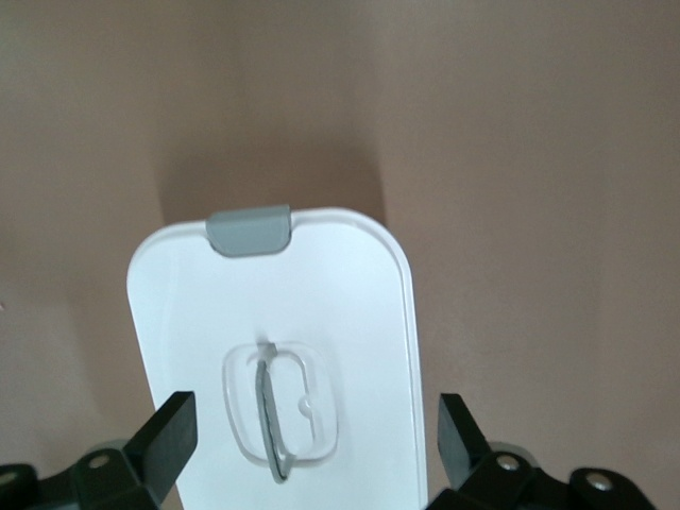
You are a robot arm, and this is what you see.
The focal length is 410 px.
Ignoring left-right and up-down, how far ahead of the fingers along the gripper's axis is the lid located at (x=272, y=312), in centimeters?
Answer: 16.5 cm forward.
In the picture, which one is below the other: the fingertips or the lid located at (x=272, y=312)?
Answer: The fingertips appear below the lid located at (x=272, y=312) in the picture.
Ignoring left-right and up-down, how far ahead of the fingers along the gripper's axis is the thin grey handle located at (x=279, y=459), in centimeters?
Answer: 18.5 cm forward.
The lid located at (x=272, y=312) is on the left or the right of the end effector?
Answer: That's left.
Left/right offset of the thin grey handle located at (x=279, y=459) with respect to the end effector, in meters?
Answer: 0.046 m to the left, roughly.
